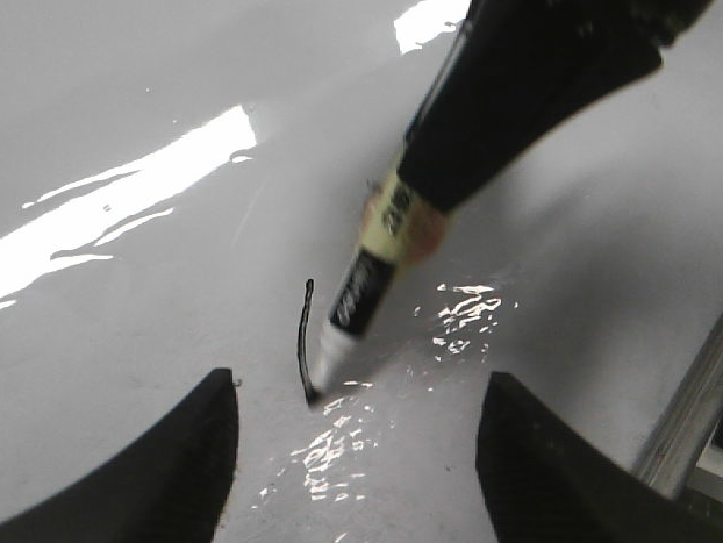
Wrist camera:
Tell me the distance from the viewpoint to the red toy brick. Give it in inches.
red toy brick not visible
